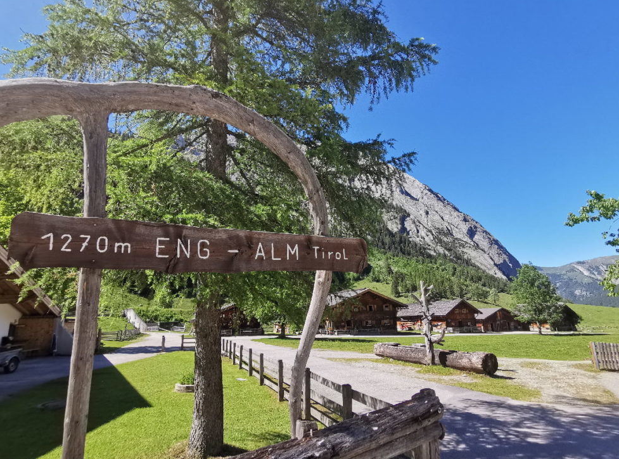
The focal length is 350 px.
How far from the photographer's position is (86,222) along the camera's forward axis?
2.41m

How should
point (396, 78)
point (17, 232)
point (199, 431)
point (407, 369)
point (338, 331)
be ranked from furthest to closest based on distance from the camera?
point (338, 331), point (407, 369), point (396, 78), point (199, 431), point (17, 232)

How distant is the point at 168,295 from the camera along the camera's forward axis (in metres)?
5.02

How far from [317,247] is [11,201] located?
1055cm

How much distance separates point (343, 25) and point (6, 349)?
20.9 meters

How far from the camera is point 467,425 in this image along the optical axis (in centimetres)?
797

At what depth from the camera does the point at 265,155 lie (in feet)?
23.4

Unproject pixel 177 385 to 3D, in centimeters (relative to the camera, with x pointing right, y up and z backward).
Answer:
(-458, -538, -1215)

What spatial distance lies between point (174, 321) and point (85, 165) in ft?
205

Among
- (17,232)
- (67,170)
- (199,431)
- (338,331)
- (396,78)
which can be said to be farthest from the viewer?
(338,331)

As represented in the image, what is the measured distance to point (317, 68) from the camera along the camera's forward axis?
25.5ft

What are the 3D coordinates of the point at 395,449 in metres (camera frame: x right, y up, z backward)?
(0.97, -2.49, -3.95)

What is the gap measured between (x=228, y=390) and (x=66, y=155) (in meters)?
9.90

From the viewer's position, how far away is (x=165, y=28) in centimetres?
718

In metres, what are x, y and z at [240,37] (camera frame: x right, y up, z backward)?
(-1.68, 4.68, -8.45)

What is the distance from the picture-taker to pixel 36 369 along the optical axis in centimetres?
1739

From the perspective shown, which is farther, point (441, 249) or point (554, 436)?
point (441, 249)

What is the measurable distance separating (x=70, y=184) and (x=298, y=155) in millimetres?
3792

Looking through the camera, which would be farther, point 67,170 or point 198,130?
point 198,130

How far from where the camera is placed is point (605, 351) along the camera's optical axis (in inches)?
584

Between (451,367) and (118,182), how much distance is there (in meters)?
16.2

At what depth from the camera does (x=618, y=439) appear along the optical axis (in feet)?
22.0
